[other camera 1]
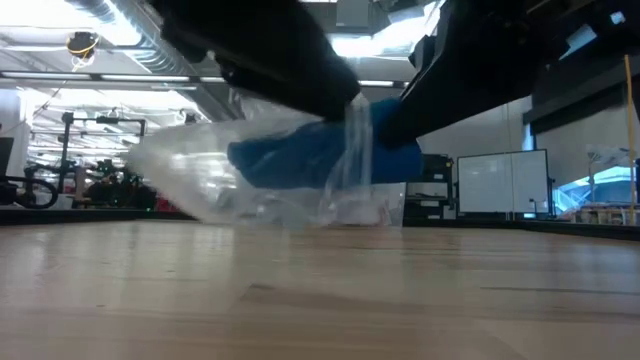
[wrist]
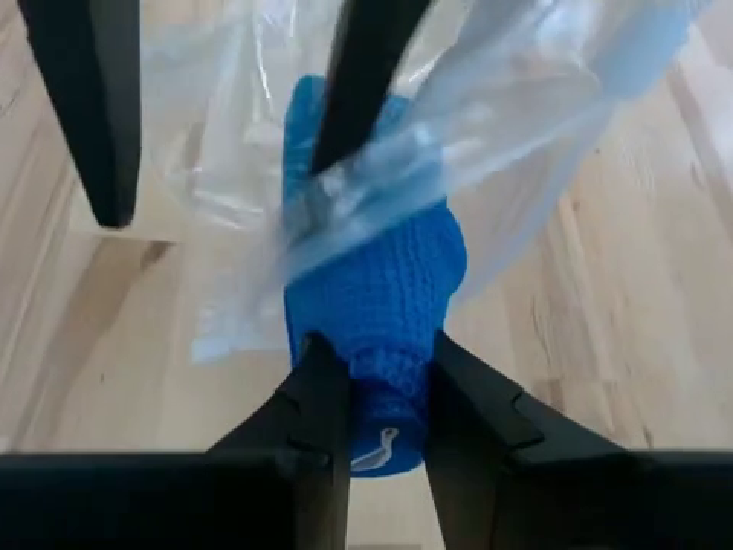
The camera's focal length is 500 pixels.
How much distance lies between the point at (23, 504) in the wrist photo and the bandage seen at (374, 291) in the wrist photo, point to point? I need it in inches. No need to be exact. 3 in.
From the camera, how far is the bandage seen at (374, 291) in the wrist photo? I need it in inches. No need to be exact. 4 in.
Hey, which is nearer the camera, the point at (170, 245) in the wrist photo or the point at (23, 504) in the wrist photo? The point at (23, 504) in the wrist photo.
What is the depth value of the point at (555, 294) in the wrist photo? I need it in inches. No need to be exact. 9 in.
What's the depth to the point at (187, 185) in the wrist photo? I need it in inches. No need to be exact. 8 in.
